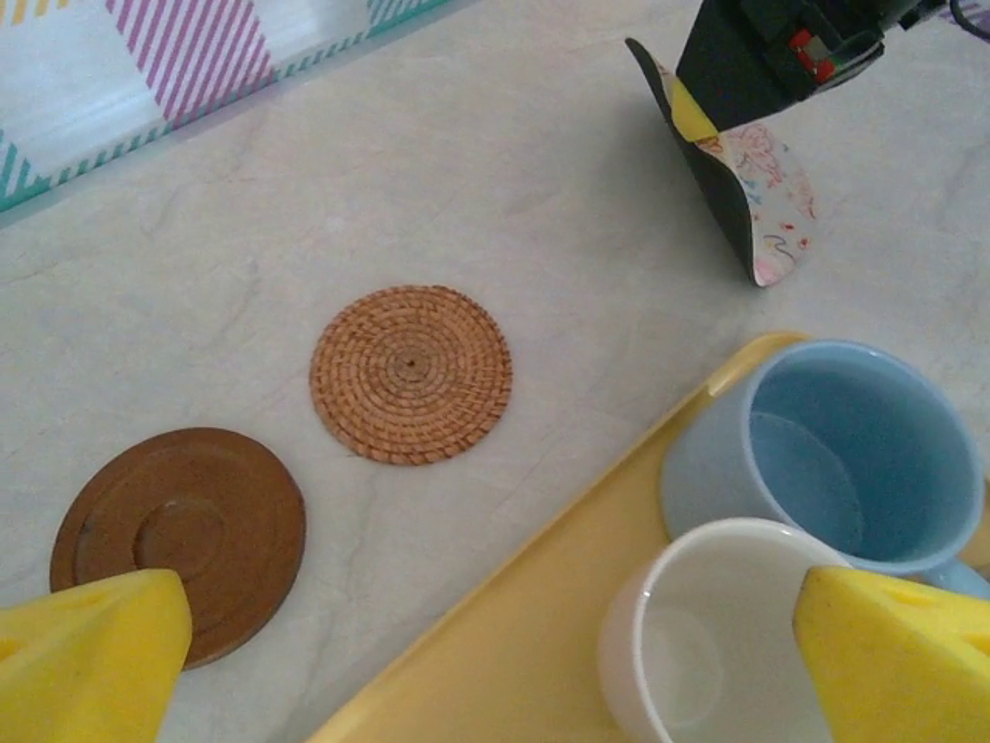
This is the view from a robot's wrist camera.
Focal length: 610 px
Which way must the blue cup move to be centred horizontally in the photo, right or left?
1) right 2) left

2

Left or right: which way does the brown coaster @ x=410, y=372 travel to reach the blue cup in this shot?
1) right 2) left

1

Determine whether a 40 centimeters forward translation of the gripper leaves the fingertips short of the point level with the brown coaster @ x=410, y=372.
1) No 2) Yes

1

